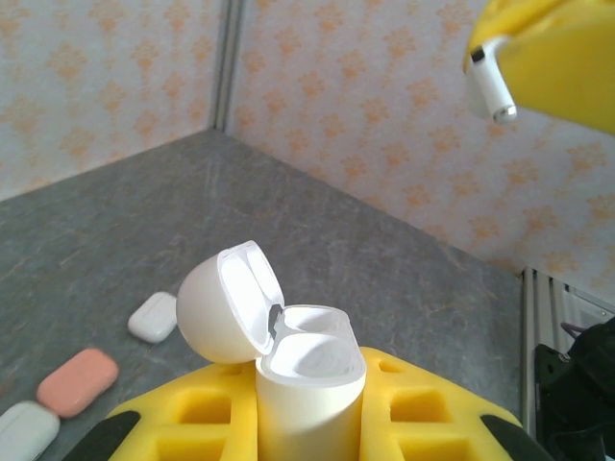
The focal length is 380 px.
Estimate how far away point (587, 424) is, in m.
0.420
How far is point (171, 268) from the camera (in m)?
0.490
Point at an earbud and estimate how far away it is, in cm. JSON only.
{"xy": [485, 79], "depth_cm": 10.1}
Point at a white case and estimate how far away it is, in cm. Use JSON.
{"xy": [29, 426], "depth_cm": 29.6}
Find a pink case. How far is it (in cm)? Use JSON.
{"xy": [71, 388], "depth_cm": 32.6}
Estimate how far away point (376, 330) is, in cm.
49.4
